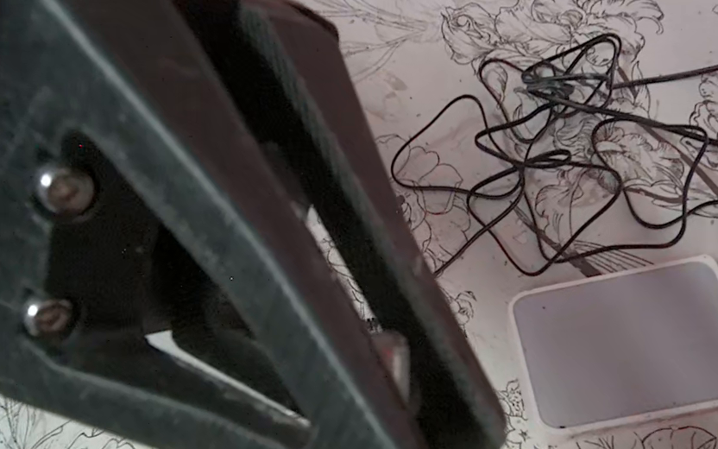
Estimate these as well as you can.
Question: Tell me how far it is between point (70, 93) and point (104, 230). Measure in inches. Just the number.
Answer: 0.8

Question: Can you estimate how far point (0, 90) is from point (303, 432) in inches? Just the number.
Answer: 2.3

Question: How far back from the lens is point (47, 175) in inches? Just the number.
Answer: 3.2

